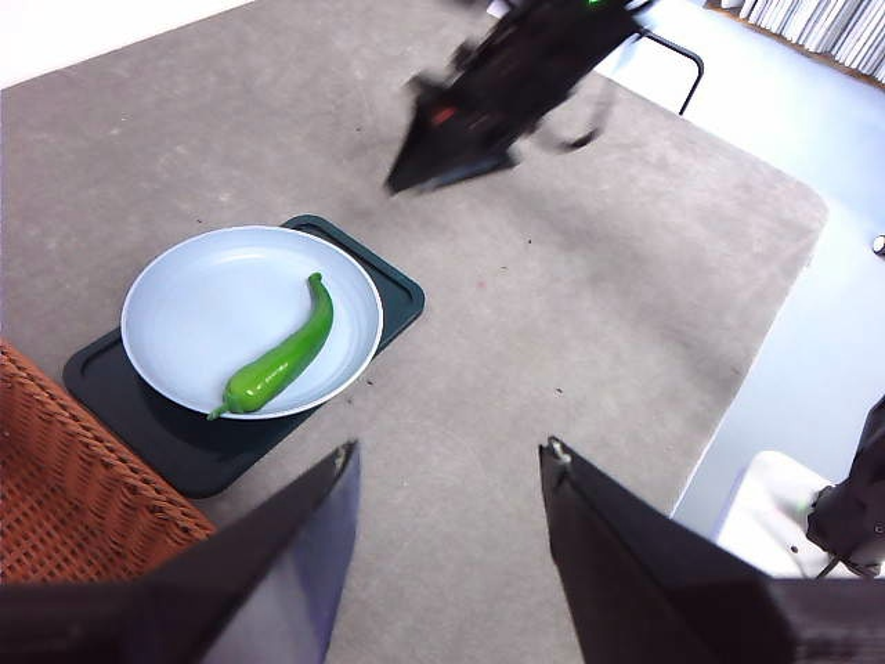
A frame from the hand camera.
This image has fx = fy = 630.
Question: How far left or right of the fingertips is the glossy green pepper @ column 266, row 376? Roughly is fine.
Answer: Left: 14 cm

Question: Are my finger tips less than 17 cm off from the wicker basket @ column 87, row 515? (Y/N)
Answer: N

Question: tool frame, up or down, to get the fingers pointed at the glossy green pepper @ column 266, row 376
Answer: Down

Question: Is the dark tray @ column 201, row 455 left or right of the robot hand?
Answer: Left

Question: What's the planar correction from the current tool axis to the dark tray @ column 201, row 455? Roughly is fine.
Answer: Left: 18 cm; down: 17 cm

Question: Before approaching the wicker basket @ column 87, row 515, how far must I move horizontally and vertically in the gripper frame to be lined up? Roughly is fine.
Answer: Left: 24 cm; down: 18 cm

